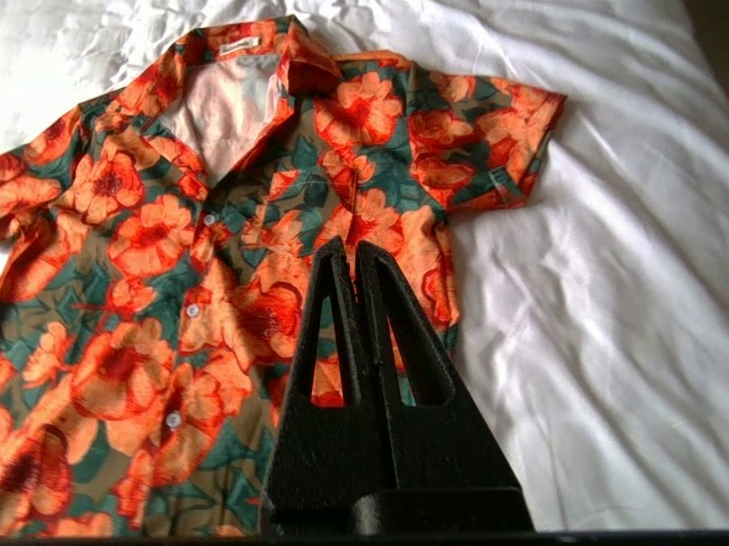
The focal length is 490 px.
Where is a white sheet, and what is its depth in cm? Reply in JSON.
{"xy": [629, 346], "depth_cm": 37.8}
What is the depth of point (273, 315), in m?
0.461
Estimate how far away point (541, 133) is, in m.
0.466
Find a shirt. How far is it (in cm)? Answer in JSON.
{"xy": [274, 146], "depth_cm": 55.6}
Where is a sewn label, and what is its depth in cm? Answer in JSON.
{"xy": [247, 42], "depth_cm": 63.7}
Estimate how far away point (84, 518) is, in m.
0.419
